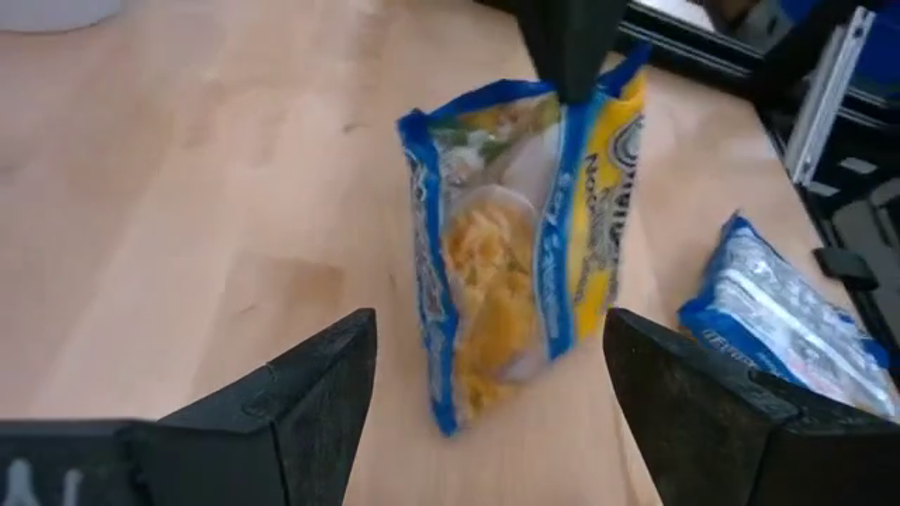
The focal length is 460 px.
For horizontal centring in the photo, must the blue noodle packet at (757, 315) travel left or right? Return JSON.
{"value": "left"}
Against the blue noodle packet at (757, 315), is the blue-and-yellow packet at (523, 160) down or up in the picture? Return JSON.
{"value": "up"}
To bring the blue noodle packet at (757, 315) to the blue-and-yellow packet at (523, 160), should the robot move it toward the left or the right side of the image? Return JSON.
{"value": "left"}
